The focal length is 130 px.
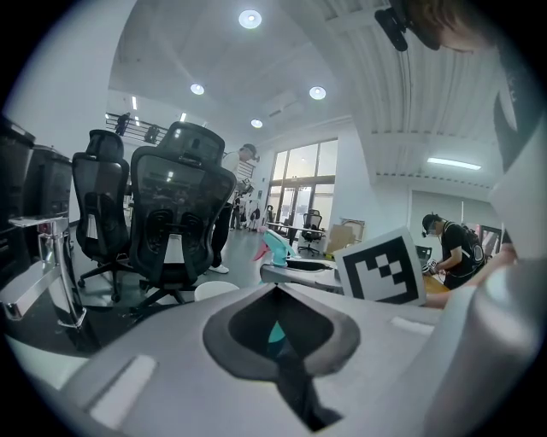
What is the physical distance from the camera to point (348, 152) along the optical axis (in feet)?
12.03

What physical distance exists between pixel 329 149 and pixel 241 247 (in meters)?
4.66

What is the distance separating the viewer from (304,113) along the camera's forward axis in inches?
157.67

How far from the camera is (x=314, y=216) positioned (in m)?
3.39

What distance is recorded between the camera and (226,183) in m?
0.64

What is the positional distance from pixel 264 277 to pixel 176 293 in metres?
0.82

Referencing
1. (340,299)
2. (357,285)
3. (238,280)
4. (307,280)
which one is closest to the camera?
(340,299)

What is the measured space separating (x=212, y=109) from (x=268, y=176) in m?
4.06

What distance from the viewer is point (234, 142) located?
5.63 metres

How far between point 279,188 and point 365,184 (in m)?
3.64

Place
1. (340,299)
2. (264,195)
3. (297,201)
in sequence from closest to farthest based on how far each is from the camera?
(340,299)
(297,201)
(264,195)

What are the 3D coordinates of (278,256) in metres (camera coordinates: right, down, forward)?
(0.006, 0.061, 0.207)

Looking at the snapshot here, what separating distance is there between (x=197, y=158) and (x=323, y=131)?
5371mm

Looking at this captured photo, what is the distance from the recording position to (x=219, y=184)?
2.027ft

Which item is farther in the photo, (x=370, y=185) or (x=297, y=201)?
(x=297, y=201)

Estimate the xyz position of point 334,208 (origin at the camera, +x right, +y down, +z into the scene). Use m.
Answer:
(1.924, -0.346, 3.927)

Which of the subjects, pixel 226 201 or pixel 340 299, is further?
pixel 226 201

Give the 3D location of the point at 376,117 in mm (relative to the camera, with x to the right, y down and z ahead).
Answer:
(1541, -1554, 1338)

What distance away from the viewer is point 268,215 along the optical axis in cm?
378.6

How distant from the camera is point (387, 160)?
2.31m

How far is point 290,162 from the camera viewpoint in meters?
5.64

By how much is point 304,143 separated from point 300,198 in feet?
7.99

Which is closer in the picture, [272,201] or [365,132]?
[365,132]
